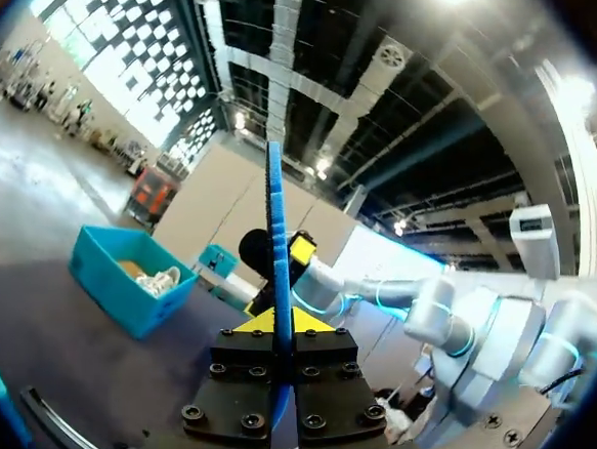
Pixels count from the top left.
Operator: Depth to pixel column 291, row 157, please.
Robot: Around 739.9 centimeters
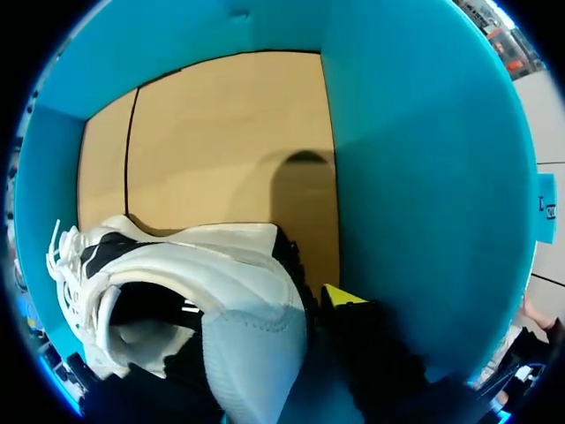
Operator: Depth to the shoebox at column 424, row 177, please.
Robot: Around 4.9 centimeters
